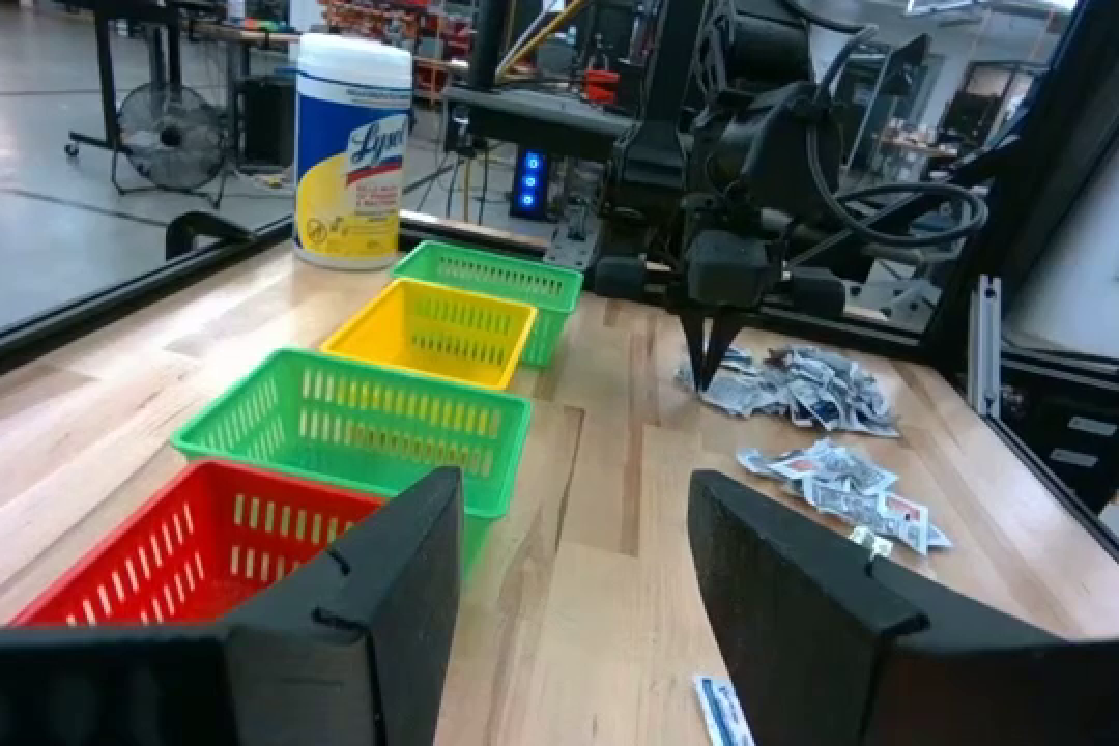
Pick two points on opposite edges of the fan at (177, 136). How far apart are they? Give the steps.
True size ~ 50.9 cm
Opposite edges: (121, 136), (224, 136)
Apparent size = 224 - 121 = 103 px
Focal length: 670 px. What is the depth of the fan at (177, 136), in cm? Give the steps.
Distance = focal length * true size / apparent size = 670 * 50.9 / 103 = 331.1 cm
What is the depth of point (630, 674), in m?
0.261
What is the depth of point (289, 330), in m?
0.480
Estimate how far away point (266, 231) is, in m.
0.615
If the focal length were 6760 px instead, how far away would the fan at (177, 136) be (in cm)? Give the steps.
Distance = focal length * true size / apparent size = 6760 * 50.9 / 103 = 3340.6 cm
